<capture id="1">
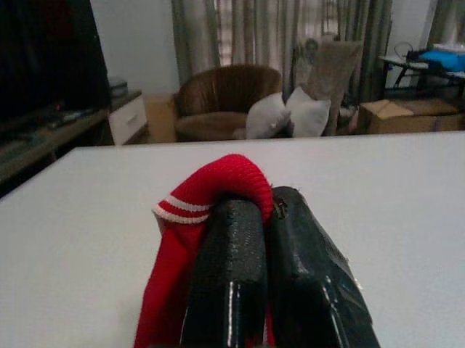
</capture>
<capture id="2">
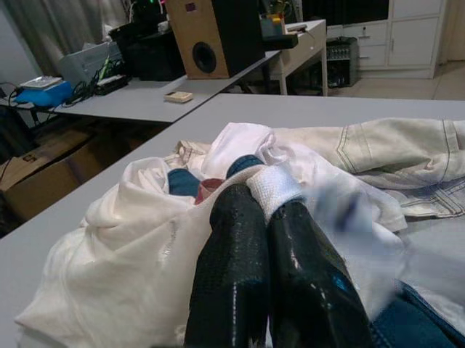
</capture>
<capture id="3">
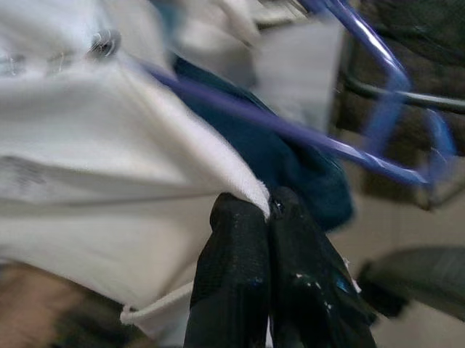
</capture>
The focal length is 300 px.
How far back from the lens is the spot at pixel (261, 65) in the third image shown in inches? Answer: The depth is 11.5 inches.
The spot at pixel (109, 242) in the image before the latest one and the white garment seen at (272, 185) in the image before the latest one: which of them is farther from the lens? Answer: The spot at pixel (109, 242) in the image before the latest one is farther.
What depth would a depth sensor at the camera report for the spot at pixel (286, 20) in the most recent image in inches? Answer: Approximately 12.6 inches.
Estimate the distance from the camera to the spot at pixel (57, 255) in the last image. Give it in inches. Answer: About 5.7 inches.
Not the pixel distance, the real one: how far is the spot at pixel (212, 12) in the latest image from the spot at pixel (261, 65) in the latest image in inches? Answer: Best guess: 2.6 inches.
